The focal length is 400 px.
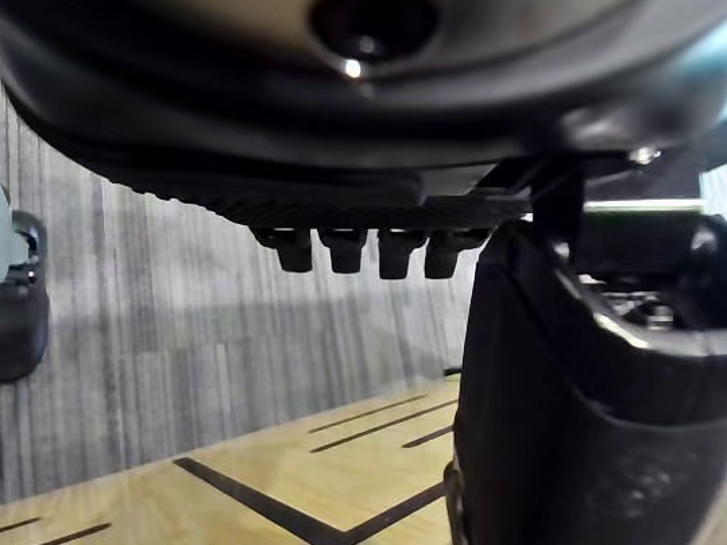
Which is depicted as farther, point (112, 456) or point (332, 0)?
point (112, 456)

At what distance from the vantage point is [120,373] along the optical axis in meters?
0.54

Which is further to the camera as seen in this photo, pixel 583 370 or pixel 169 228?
pixel 169 228

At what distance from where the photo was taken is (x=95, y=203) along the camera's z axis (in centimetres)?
56.5

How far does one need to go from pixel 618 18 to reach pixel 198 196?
0.06m

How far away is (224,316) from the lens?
63.3 centimetres

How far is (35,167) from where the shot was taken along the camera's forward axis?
1.751 feet

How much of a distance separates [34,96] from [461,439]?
0.08 m

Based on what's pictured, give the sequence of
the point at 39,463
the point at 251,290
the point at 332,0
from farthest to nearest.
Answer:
1. the point at 251,290
2. the point at 39,463
3. the point at 332,0

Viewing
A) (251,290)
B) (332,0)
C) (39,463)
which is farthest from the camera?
(251,290)

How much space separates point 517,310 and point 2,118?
27.33 inches

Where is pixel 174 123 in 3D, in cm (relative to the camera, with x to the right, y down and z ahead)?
(-2.2, -1.7, 4.9)

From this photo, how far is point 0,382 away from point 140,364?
14.4 cm

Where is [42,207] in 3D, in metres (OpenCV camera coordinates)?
(-0.406, -0.081, 0.530)

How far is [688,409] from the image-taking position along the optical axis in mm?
40

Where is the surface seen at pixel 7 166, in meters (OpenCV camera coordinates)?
(-0.438, -0.129, 0.518)

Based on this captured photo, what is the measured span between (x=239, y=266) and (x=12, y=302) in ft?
0.93

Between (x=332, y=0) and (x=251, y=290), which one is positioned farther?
(x=251, y=290)

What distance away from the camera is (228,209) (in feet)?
0.24

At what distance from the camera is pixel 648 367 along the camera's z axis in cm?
4.1

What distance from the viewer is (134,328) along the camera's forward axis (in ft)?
1.82

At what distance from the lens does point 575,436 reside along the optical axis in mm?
43

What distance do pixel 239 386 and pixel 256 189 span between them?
2.005ft
